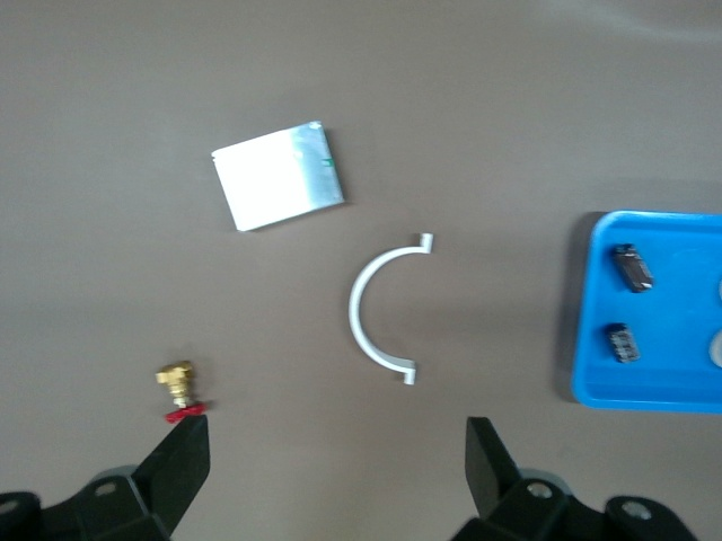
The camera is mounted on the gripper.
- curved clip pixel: (355, 307)
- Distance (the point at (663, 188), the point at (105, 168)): 0.723 meters
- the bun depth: Not in view
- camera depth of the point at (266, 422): 0.605 meters
